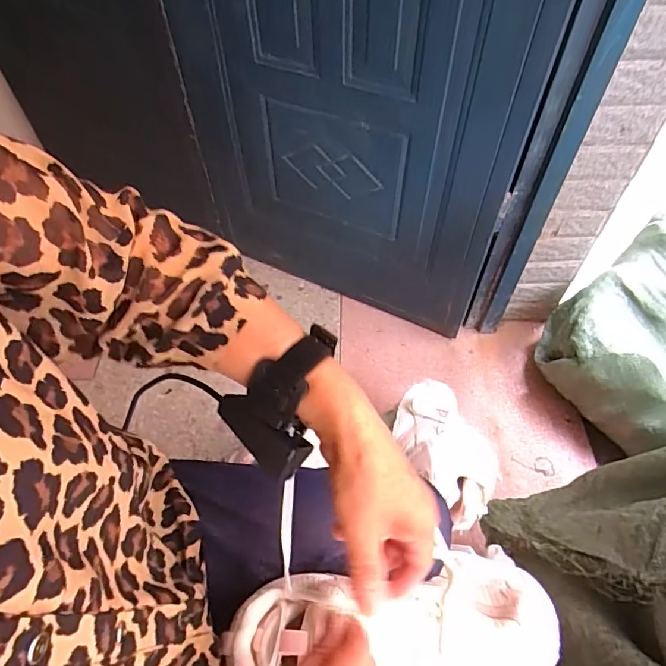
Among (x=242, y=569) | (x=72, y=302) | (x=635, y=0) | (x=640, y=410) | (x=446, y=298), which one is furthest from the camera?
(x=446, y=298)

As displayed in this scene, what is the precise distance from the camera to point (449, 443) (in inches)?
26.83

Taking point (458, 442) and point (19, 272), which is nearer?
point (19, 272)

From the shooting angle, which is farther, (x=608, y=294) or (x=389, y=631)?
(x=608, y=294)

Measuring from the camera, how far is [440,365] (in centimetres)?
106.8

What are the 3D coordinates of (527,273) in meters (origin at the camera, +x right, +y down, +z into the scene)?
(0.412, -0.125, 1.008)

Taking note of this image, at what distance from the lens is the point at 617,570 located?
0.570 metres

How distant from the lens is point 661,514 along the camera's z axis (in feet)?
1.823

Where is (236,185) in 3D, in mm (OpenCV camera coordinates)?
(-204, -314, 1012)

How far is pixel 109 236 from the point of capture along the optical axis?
272 millimetres

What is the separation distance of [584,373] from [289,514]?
701 millimetres

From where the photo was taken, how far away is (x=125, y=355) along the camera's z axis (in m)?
0.333

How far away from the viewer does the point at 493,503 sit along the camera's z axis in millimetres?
780

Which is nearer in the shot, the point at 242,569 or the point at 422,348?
the point at 242,569

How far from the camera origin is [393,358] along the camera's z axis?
108.1 centimetres

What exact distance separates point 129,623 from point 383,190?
0.775 metres

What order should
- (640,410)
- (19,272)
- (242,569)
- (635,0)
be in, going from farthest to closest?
(640,410)
(635,0)
(242,569)
(19,272)

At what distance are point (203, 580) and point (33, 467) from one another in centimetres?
23.0

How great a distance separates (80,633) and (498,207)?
0.809m

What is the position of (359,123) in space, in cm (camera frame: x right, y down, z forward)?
(4.4, -34.6, 78.9)

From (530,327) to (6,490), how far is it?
112.5cm

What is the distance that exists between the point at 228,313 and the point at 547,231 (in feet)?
2.616

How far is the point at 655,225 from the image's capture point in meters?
0.977
